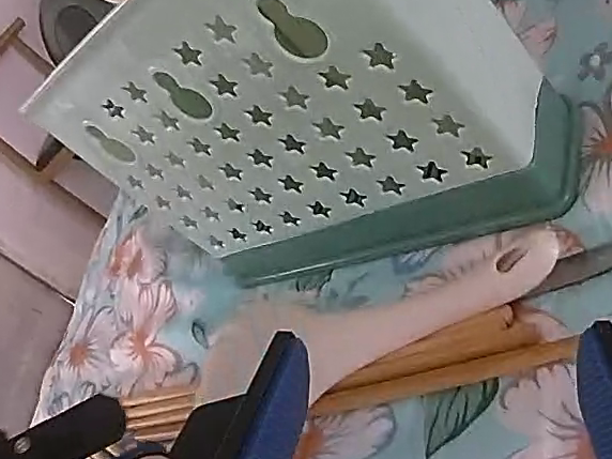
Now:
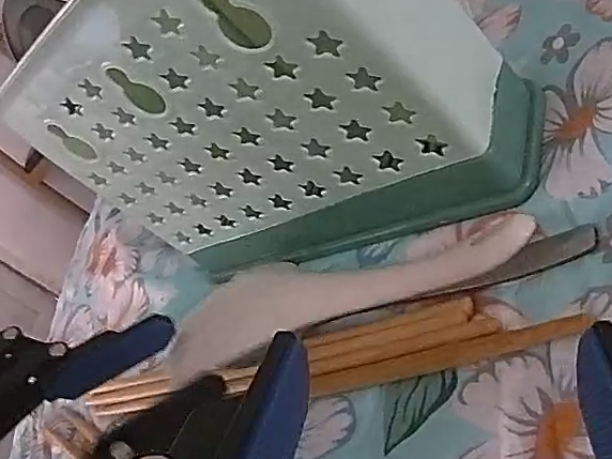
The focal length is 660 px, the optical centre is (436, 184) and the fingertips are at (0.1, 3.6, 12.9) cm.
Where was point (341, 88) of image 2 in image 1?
[392, 99]
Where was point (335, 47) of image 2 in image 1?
[389, 59]
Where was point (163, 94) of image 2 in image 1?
[210, 100]
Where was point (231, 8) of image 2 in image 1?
[288, 17]
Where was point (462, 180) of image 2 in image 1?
[503, 191]
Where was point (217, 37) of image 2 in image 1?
[271, 46]
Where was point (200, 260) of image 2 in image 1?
[231, 264]
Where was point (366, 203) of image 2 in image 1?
[406, 212]
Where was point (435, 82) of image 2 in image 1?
[484, 97]
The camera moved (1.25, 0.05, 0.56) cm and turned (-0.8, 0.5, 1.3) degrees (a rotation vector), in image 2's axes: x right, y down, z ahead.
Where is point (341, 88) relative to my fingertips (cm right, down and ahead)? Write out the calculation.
Same point in image 1: (392, 99)
Lens distortion: small
With the camera's turn undone = (392, 99) rotated by (0.8, -0.5, -1.3) degrees = (384, 91)
Shift in x = 384 - 341 = 43 px
Pixels from centre = 384 - 436 = -52 px
Depth = (focal length · move right - pixels from centre · move ahead) / shift = (660 · 1.25 - (-52) · 0.56) / 43 = (825 - (-29.12)) / 43 = 854.12 / 43 = 19.9 cm
Right of the camera = (x - centre x) · depth / focal length = (341 - 436) · 19.9 / 660 = -2.9 cm
Down from the camera = (y - centre y) · depth / focal length = (88 - 184) · 19.9 / 660 = -2.9 cm
From the fingertips = (right, down, depth) - fingertips = (-2.9, -2.9, 19.9) - (0.1, 3.6, 12.9) = (-3.0, -6.5, 7.0) cm
Between the fingers? no
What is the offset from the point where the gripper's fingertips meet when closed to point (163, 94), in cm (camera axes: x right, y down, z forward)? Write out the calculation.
Same point in image 1: (210, 100)
Lens distortion: too large to triangulate
Depth ≈ 20.7 cm
Right of the camera ≈ -9.2 cm
Down from the camera ≈ -3.0 cm
From the fingertips = (right, down, depth) - fingertips = (-9.2, -3.0, 20.7) - (0.1, 3.6, 12.9) = (-9.3, -6.6, 7.8) cm
Between the fingers? no
